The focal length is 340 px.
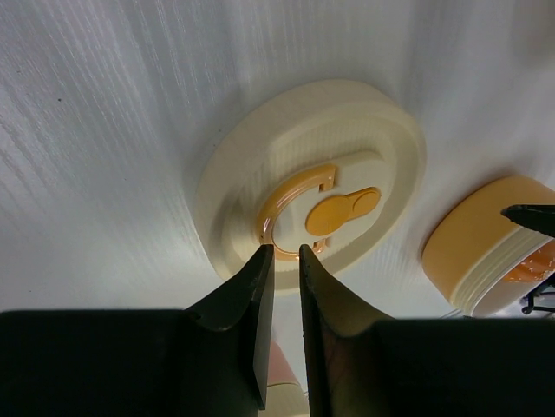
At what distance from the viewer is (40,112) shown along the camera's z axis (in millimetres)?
98

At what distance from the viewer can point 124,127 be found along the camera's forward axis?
11.2 centimetres

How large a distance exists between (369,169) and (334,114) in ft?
0.126

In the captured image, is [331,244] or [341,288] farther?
[331,244]

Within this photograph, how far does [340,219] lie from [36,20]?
0.132 meters

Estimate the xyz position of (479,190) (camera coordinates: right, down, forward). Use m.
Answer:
(0.146, -0.014, 0.248)

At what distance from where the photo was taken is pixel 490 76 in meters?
0.175

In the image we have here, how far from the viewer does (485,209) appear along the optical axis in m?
0.237

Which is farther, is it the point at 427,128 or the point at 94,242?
the point at 427,128

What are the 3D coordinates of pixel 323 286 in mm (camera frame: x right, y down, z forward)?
(12, 22, 96)

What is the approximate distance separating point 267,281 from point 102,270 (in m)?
0.084

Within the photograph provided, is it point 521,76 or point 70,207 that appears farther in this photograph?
point 521,76

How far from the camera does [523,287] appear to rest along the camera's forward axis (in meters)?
0.291

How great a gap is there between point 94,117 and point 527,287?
1.129 ft

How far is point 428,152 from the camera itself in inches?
7.68

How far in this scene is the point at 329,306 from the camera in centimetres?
8.1

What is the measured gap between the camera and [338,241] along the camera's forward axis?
184 mm

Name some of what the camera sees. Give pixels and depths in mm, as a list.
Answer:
- orange loop handle [290, 195]: 139 mm
